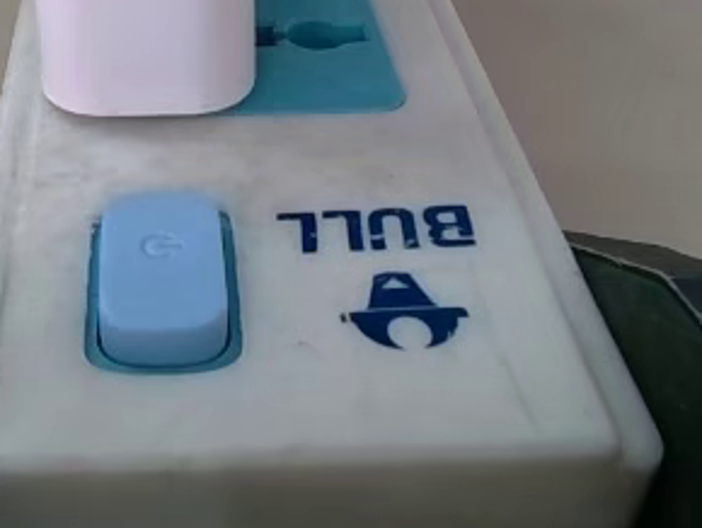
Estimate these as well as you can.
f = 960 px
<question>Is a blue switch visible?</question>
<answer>Yes</answer>
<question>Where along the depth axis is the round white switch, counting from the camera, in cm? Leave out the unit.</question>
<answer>Round white switch not found</answer>
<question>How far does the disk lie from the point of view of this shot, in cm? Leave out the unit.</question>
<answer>Not found</answer>
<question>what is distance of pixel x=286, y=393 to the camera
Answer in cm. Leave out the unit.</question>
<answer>7.5</answer>
